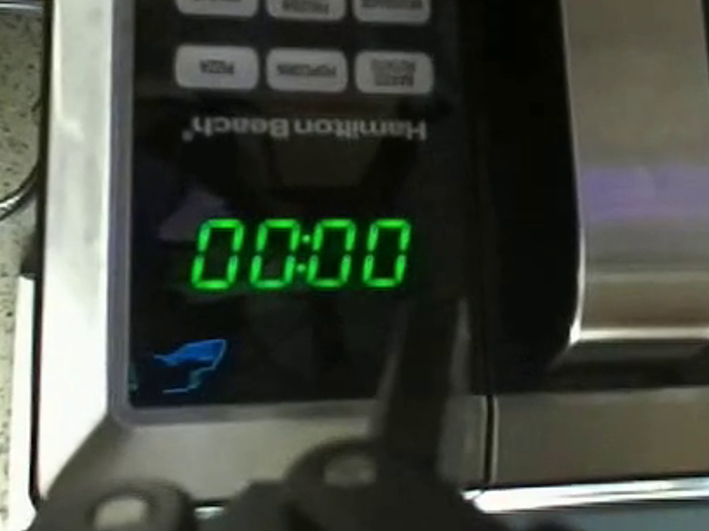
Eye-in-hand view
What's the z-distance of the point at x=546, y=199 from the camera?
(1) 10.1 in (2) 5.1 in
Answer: (1) 10.1 in
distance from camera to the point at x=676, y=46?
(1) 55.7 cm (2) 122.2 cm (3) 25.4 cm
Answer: (3) 25.4 cm
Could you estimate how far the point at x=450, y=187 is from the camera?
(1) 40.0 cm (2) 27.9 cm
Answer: (2) 27.9 cm
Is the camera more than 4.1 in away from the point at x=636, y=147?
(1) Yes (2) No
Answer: (1) Yes
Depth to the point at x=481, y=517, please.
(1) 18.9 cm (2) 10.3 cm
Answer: (2) 10.3 cm
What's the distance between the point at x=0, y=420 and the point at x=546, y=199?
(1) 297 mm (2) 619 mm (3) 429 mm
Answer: (3) 429 mm
